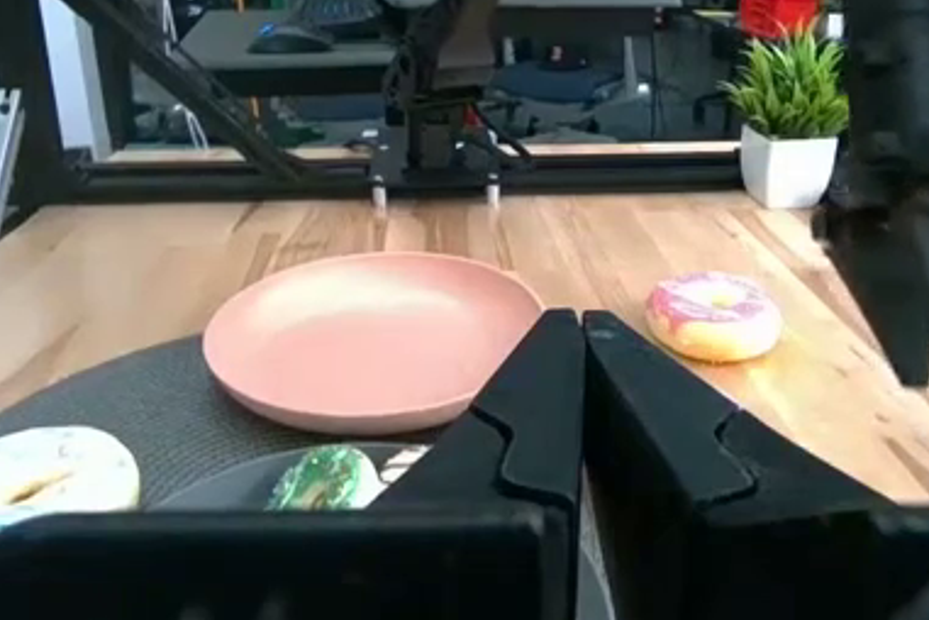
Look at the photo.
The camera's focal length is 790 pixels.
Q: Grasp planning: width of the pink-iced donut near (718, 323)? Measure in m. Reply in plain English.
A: Probably around 0.080 metres.
